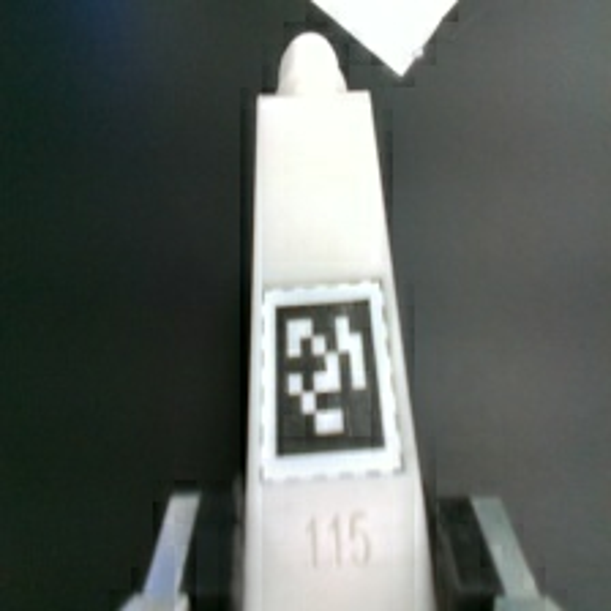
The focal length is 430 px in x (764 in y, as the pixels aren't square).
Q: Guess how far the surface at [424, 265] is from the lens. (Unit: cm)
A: 13.5 centimetres
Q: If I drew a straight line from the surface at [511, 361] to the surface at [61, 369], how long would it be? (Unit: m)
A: 0.128 metres
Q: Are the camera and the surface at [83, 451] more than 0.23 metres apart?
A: no
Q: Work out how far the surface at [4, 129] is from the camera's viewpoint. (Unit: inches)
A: 6.4 inches
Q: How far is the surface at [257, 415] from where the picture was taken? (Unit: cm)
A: 8.0 centimetres
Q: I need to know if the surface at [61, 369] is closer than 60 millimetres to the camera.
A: no
